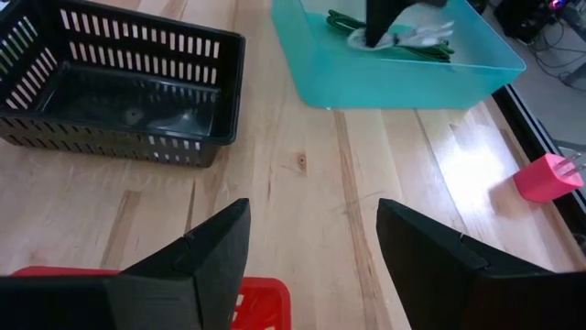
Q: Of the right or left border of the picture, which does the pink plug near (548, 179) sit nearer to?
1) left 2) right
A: 2) right
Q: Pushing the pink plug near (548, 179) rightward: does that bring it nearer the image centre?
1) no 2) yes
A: 1) no
